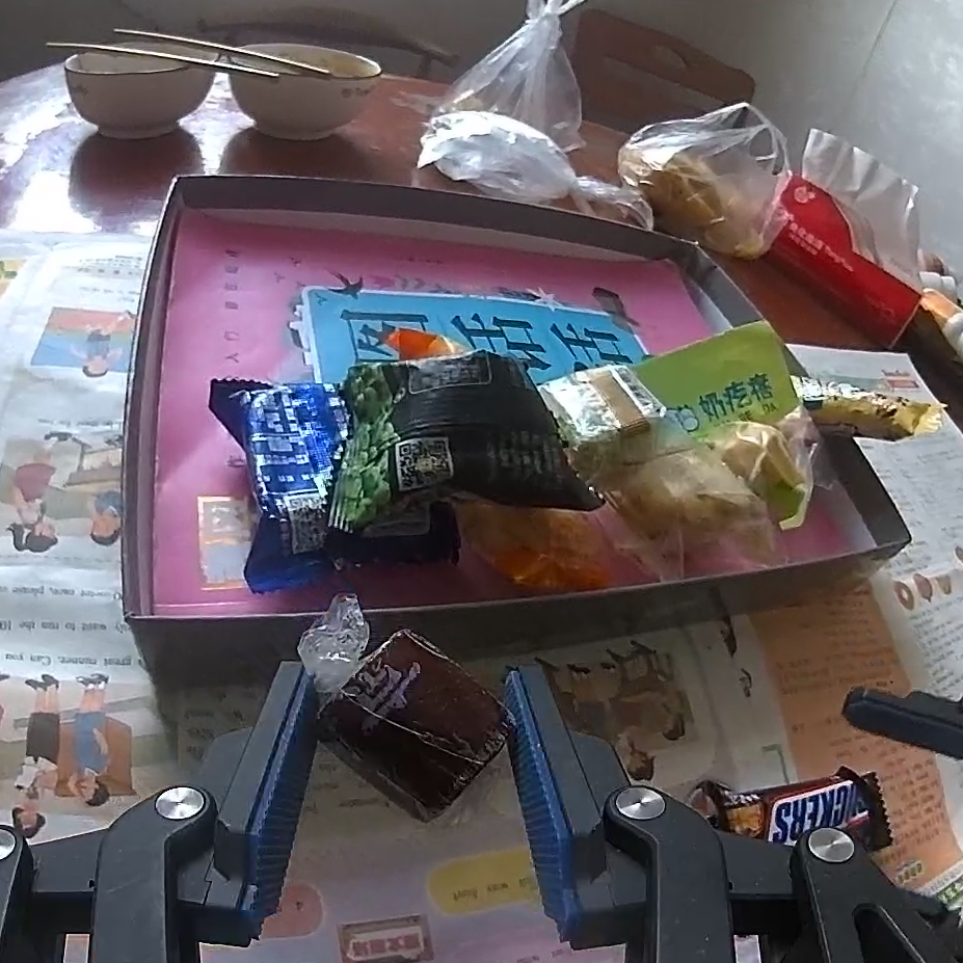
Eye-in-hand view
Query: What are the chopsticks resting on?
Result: The chopsticks are resting across the tops of the bowls at the back of the table.
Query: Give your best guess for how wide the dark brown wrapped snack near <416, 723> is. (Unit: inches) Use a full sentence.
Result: The dark brown wrapped snack near <416, 723> measures 1.1 in across.
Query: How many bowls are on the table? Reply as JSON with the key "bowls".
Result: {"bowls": 2}
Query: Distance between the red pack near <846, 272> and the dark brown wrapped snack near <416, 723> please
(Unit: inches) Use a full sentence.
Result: Between the red pack near <846, 272> and the dark brown wrapped snack near <416, 723>, the distance is 22.8 in.
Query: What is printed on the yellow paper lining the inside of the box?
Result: The paper lining the box is pink rather than yellow, and it has a blue panel with large dark Chinese characters.
